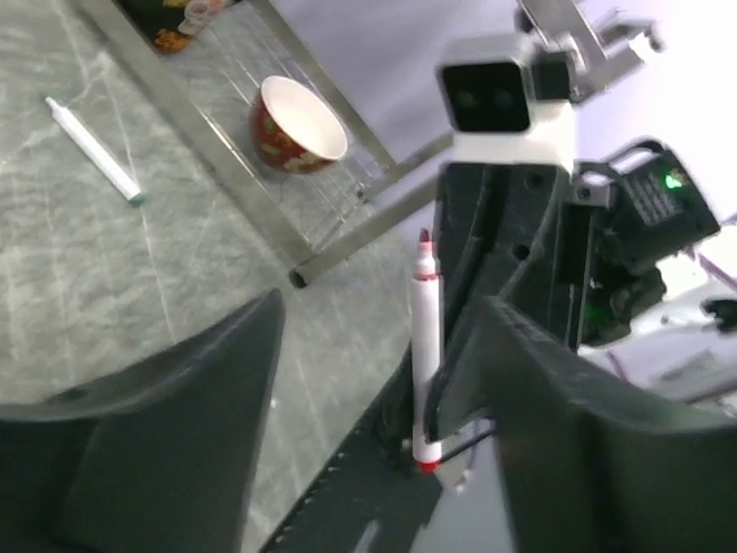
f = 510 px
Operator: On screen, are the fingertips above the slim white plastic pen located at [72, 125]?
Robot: no
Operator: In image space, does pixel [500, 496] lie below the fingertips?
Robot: yes
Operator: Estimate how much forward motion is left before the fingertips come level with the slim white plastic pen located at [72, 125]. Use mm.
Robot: around 248 millimetres
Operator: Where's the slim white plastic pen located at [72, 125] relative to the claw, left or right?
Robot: left
